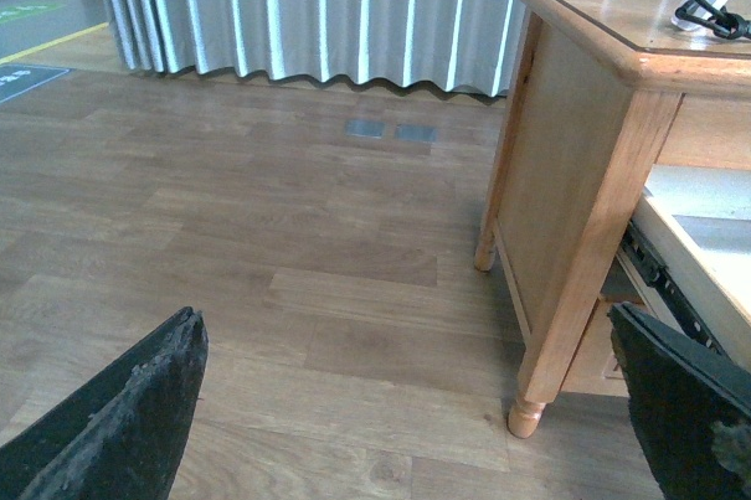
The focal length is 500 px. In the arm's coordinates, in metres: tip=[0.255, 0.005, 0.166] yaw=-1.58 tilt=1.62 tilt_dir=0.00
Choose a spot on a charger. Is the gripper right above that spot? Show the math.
Charger: pixel (711, 8)
Spot straight below the gripper: below the picture
Gap right in the picture ~ 0.272 m
Gap up in the picture ~ 0.344 m
Picture right, in the arm's axes = (cos(yaw), sin(yaw)) = (cos(-1.58), sin(-1.58)) = (-0.009, -1.000)
Picture up, in the arm's axes = (-sin(yaw), cos(yaw)) = (1.000, -0.009)
Move = gap right * picture right + gap up * picture up = 0.272 * (-0.009, -1.000) + 0.344 * (1.000, -0.009) = (0.342, -0.275) m
New position = tip + move = (0.255, 0.005) + (0.342, -0.275) = (0.597, -0.270) m
Length of the move = sqrt(0.342**2 + (-0.275)**2) = 0.439 m
Lined up (within 0.02 m)? 0.439 >= 0.02, so no
